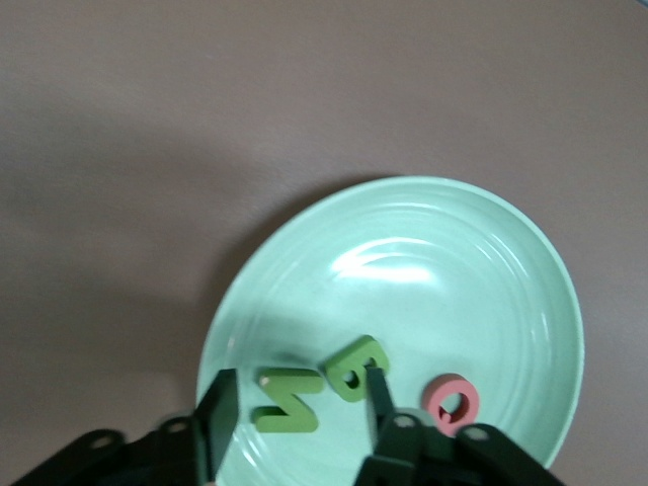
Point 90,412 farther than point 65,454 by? roughly 8 cm
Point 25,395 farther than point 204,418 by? roughly 5 cm
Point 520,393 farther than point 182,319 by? roughly 3 cm
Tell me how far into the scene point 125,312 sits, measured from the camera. roughly 18 cm
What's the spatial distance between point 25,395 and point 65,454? roughly 9 cm
